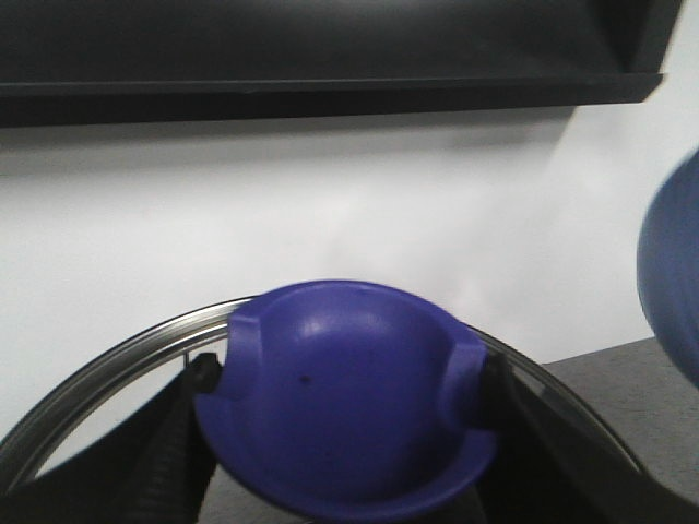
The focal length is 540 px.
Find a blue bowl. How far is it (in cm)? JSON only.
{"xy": [341, 412], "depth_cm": 10.9}
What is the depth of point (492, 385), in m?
0.107
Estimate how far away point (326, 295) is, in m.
0.125
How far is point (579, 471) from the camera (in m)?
0.082
